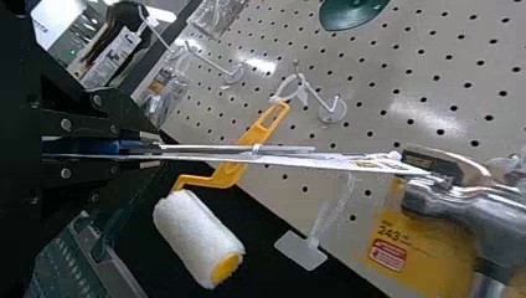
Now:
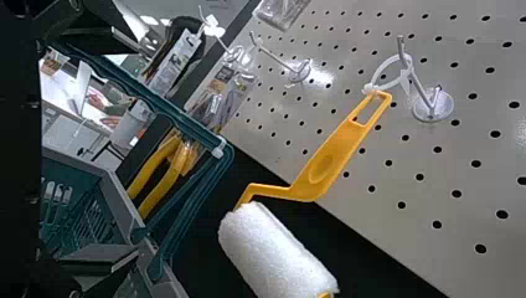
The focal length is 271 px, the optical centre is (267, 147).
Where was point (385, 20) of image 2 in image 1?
[304, 35]
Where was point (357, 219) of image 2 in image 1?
[273, 201]
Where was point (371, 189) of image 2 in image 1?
[284, 177]
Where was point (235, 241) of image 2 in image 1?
[165, 220]
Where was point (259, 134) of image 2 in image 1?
[197, 130]
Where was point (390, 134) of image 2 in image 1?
[302, 133]
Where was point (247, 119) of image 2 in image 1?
[187, 117]
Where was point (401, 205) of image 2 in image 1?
[304, 189]
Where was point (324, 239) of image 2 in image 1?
[248, 218]
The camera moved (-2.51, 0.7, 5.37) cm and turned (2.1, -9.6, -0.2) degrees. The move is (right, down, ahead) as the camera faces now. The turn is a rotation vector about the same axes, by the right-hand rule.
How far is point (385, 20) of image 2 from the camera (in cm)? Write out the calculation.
In image 1: (304, 35)
Lens distortion: small
With the camera's turn undone = (304, 35) rotated by (-2.1, 9.6, 0.2) degrees = (351, 43)
Shift in x = 351 - 385 = -34 px
Pixels from centre = 351 - 267 = 84 px
Depth = (focal length * move right - pixels from centre * move ahead) / shift = (271 * (-2.51) - 84 * 5.37) / (-34) = (-680.21 - 451.08) / (-34) = -1131.29 / (-34) = 33.3 cm
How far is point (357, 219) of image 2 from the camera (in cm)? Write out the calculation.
In image 1: (273, 201)
Lens distortion: small
With the camera's turn undone = (273, 201) rotated by (-2.1, 9.6, 0.2) degrees = (319, 213)
Shift in x = 319 - 357 = -38 px
Pixels from centre = 319 - 267 = 52 px
Depth = (focal length * move right - pixels from centre * move ahead) / shift = (271 * (-2.51) - 52 * 5.37) / (-38) = (-680.21 - 279.24) / (-38) = -959.45 / (-38) = 25.2 cm
